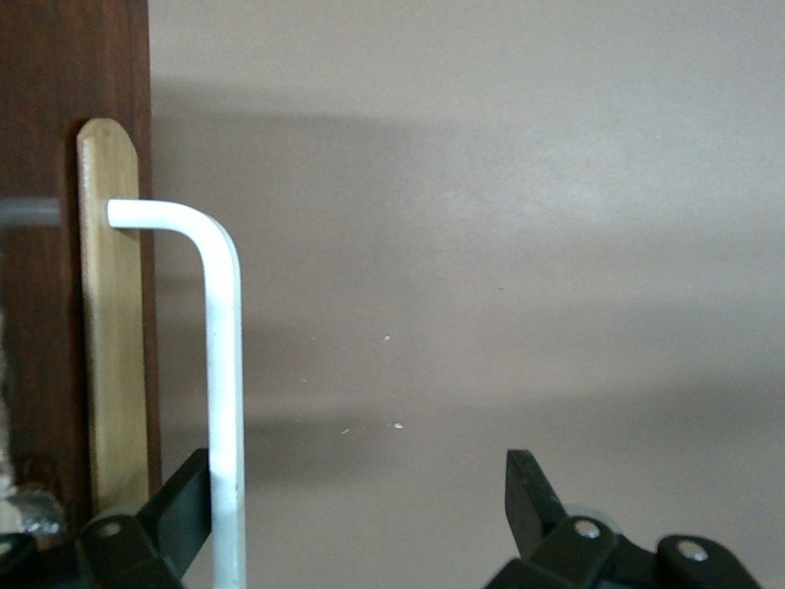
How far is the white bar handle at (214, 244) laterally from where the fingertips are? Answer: 37 mm left
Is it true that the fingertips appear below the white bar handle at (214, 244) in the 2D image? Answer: yes
